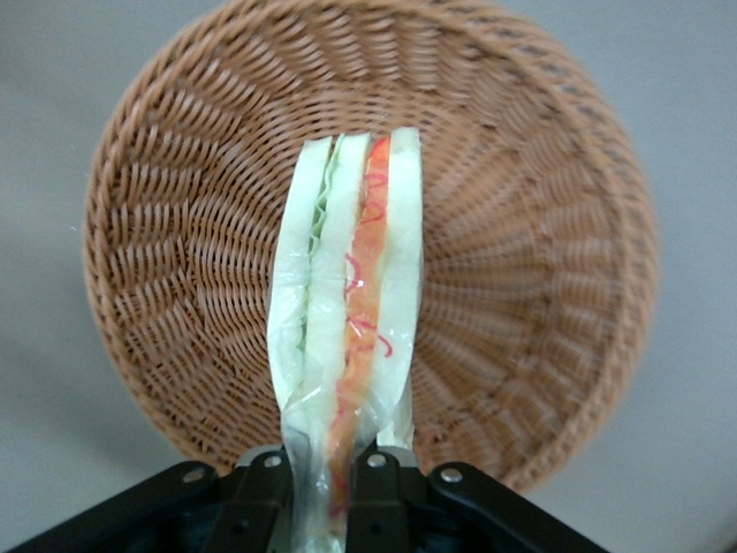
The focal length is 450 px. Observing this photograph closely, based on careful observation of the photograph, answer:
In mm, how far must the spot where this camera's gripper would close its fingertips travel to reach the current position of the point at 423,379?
123

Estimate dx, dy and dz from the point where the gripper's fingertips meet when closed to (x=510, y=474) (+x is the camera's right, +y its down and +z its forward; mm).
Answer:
(89, 53, 81)

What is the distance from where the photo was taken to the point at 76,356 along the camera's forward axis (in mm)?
323

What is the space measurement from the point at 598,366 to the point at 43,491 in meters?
0.427

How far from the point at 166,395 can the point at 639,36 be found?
32.8cm

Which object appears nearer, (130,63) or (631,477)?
(130,63)

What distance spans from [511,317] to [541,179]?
0.263 ft

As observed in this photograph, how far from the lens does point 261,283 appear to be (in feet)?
0.904

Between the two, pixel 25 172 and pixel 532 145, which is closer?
pixel 532 145

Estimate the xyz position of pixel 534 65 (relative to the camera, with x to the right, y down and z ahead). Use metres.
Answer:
(0.068, -0.091, 0.185)

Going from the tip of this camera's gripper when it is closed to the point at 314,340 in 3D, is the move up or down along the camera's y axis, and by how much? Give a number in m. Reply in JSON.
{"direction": "up", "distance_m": 0.034}

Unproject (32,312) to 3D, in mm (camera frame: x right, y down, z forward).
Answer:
(-242, 22, 317)

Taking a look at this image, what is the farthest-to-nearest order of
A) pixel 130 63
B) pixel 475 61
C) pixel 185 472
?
pixel 130 63, pixel 475 61, pixel 185 472

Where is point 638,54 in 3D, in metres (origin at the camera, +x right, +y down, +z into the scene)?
(0.139, -0.118, 0.230)

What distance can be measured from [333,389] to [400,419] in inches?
0.88

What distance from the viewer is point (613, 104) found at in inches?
9.37

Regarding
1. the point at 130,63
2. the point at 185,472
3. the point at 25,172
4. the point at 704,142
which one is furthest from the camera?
the point at 25,172

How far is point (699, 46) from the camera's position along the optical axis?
227 mm

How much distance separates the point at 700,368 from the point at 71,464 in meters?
0.457

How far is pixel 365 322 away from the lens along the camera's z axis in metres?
0.143

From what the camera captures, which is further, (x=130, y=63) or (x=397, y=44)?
(x=130, y=63)

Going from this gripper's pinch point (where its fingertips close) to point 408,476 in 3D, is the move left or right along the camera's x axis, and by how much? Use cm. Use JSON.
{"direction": "right", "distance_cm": 2.2}

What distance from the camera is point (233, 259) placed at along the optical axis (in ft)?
0.894

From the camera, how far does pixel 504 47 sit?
0.185 meters

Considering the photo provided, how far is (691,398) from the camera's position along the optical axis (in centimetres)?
27.8

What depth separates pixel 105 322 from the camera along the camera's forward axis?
24.9 centimetres

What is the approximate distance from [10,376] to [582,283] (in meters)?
0.401
